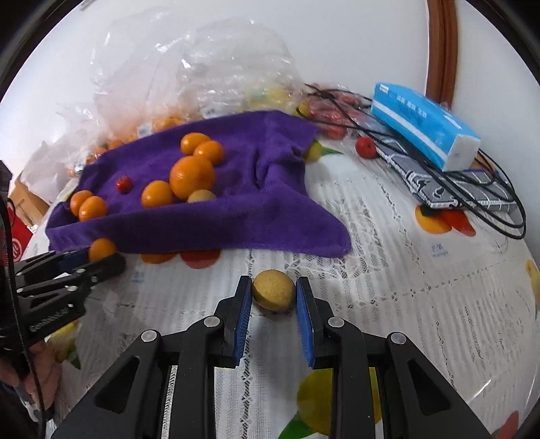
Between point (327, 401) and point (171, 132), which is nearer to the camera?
point (327, 401)

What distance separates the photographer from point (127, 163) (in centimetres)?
28.6

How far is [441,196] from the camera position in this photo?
0.468 ft

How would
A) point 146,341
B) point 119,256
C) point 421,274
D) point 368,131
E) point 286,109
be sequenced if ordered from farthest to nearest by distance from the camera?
point 286,109 > point 368,131 > point 119,256 > point 421,274 > point 146,341

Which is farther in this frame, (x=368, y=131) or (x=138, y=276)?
(x=368, y=131)

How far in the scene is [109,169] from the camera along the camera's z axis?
276mm

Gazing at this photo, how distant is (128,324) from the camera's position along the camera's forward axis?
4.56 inches

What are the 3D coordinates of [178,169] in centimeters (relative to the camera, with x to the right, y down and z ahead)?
(-8.6, -5.4, 16.7)

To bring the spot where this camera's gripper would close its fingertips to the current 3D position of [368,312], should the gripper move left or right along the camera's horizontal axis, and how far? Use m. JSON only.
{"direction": "right", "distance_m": 0.056}

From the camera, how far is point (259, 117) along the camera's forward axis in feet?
0.859

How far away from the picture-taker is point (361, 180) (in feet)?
0.620

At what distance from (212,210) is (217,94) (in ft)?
0.777

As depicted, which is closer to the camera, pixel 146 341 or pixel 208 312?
pixel 146 341

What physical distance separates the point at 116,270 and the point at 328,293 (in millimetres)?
170

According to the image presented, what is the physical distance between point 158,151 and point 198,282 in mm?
259

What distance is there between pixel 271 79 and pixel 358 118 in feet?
0.431

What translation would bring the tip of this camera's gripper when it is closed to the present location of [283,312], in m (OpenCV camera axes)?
(0.005, 0.014, -0.011)

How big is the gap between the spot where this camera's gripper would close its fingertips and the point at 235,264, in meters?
0.035

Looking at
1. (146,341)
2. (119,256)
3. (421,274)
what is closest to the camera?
(146,341)

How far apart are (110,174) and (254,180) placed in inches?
11.35

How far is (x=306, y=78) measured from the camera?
1.170 ft

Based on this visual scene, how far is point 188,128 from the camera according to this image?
27.4 centimetres

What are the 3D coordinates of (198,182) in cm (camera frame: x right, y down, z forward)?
(-6.5, -4.1, 16.9)

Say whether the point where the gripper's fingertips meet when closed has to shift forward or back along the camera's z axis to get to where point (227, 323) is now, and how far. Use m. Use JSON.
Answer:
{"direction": "back", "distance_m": 0.051}

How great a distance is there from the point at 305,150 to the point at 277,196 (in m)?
0.132

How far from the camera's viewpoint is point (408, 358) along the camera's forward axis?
52 millimetres

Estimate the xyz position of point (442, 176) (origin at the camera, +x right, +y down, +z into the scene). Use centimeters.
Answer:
(18.0, -5.7, 16.3)
